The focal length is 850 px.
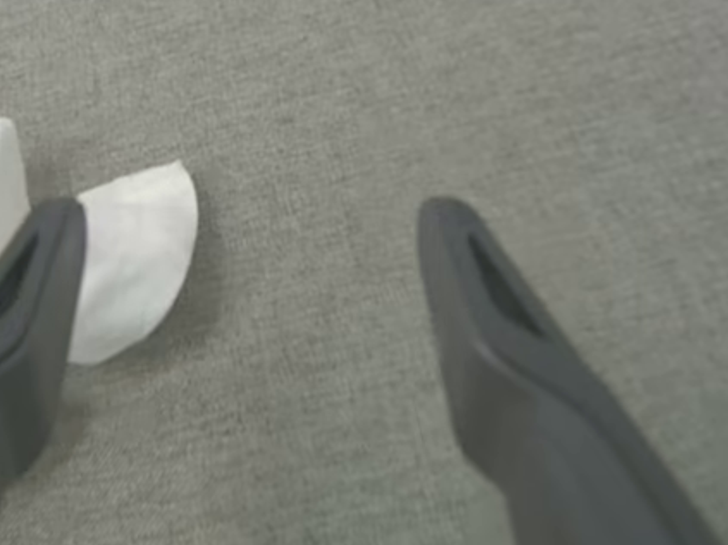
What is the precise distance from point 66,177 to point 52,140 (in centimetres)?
1.3

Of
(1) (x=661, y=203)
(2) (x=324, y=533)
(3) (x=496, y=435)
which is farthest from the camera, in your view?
(1) (x=661, y=203)

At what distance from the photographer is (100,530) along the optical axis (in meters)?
0.161

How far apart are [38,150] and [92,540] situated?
0.305 ft

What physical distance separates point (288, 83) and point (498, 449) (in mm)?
135

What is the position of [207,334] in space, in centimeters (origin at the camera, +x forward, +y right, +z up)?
(17.6, -3.3, -1.3)

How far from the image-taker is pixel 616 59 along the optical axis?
0.658 feet

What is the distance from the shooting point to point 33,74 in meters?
0.209

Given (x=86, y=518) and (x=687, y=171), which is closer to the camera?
(x=86, y=518)

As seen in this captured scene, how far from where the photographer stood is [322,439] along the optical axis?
16.7cm

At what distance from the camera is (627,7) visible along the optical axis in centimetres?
20.8

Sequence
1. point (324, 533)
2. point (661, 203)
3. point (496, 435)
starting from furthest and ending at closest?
point (661, 203)
point (324, 533)
point (496, 435)

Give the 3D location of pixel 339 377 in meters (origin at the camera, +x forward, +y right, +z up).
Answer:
(0.172, -0.005, -0.021)

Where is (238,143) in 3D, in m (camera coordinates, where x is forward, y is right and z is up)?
(0.195, -0.030, 0.030)

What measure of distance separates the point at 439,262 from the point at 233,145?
0.353 ft

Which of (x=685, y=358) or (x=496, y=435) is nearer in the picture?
(x=496, y=435)

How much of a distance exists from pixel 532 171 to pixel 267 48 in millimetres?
72

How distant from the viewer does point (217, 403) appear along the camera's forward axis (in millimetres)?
170

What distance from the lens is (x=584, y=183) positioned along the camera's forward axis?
18.7cm

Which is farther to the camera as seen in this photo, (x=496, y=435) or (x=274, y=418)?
(x=274, y=418)

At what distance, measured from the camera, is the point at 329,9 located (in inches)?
8.39

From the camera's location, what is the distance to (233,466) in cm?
16.5
